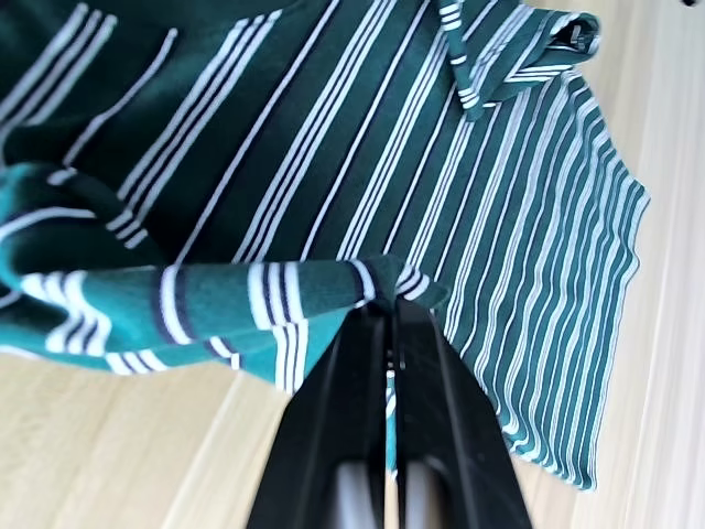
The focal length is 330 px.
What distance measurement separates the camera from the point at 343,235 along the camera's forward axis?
0.569ft

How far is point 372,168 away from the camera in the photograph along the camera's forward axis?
18.6cm

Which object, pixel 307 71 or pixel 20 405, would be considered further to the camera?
pixel 307 71

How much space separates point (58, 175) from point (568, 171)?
0.360m

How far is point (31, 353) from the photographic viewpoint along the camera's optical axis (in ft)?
0.299

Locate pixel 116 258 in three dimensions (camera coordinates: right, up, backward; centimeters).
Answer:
(-7.6, 0.8, -10.4)

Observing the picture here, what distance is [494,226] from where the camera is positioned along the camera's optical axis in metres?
0.243

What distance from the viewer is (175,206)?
128 millimetres

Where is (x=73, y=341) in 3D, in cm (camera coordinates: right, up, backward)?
(-7.6, -1.5, -8.8)

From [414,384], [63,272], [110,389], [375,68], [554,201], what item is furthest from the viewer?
[554,201]

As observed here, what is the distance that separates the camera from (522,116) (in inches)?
10.59

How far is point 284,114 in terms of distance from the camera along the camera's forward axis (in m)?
0.155

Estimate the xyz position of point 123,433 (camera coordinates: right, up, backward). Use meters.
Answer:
(-0.088, -0.055, -0.123)

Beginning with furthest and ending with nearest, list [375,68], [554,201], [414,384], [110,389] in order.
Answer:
[554,201], [375,68], [110,389], [414,384]

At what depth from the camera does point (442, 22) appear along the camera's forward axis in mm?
210

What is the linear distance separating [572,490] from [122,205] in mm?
403

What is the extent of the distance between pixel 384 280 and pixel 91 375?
0.111m

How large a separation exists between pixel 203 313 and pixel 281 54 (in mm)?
134

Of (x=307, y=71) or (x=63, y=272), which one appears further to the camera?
(x=307, y=71)

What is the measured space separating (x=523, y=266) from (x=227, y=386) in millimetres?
236

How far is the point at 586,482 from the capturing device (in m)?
0.323
